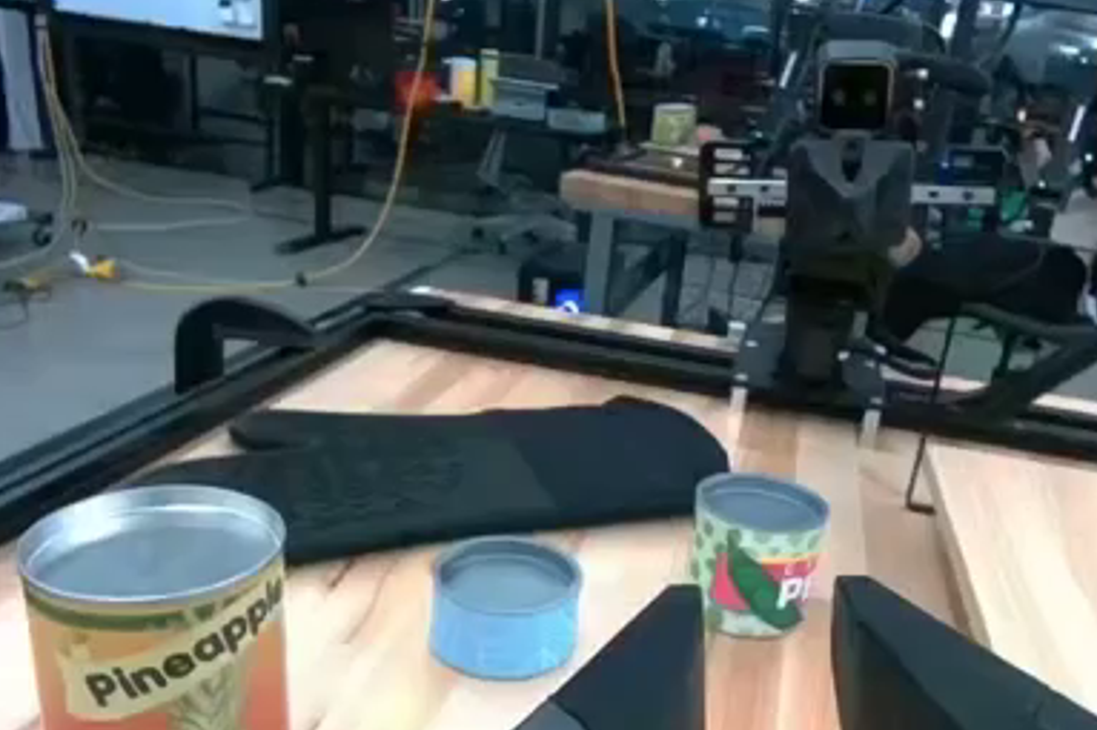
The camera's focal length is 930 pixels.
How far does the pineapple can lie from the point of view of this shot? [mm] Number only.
239
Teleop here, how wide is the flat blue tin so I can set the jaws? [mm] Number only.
60
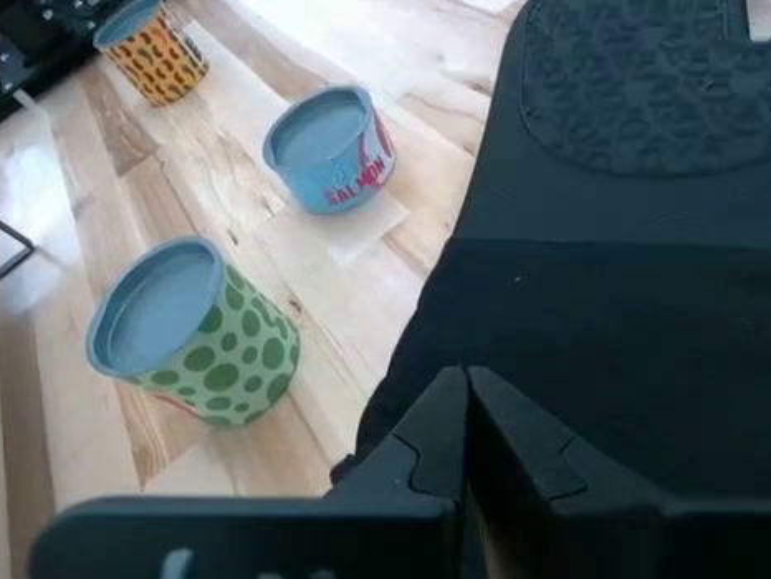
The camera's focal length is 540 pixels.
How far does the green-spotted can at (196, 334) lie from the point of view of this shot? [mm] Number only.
195
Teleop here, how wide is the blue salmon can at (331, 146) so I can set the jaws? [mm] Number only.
60
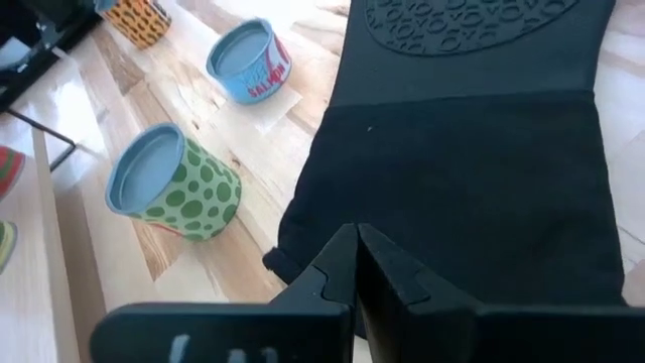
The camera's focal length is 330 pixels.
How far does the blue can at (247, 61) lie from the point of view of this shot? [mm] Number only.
273
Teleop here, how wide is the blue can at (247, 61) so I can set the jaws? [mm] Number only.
60
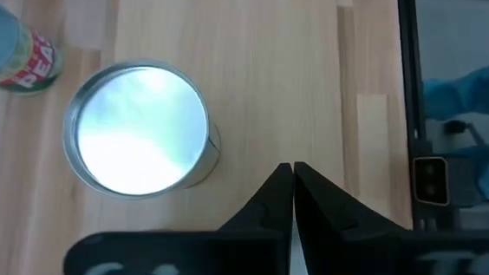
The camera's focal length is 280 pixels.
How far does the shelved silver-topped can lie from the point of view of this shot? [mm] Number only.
133
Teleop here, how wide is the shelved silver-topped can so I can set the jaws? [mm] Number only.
67
